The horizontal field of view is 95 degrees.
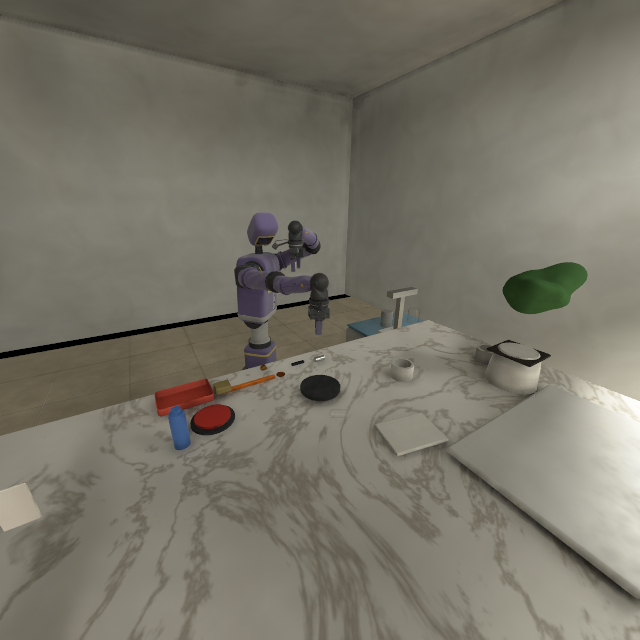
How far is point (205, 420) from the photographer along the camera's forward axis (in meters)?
0.91

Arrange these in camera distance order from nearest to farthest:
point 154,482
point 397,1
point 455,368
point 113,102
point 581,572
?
point 581,572, point 154,482, point 455,368, point 397,1, point 113,102

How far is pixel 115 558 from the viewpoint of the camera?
0.57m

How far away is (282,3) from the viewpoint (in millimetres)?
2313

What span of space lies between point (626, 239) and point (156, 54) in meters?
4.64

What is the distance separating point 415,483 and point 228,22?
144.58 inches

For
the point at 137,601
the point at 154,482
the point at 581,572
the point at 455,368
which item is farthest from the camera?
the point at 455,368

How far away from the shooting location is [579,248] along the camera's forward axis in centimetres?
242.9

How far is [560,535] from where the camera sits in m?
0.61

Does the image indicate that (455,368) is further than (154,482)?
Yes

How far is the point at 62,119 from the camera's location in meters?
2.87

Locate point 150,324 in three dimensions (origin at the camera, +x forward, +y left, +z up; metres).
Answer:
(3.861, 2.233, -0.059)

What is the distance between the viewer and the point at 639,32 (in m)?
1.96

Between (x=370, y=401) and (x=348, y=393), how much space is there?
0.287 feet

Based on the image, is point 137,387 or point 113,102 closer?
point 137,387

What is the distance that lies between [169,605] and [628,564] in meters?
0.85

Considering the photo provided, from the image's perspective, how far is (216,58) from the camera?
3.20m

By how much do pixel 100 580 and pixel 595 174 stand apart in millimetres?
3462

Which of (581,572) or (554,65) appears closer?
(581,572)

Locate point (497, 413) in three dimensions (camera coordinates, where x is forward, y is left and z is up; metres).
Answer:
(0.991, -0.600, -0.316)

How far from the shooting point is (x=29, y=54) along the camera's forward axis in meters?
2.64

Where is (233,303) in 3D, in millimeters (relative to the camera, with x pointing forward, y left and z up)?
(4363, 1288, 246)

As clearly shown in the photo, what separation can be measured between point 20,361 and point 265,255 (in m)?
3.31
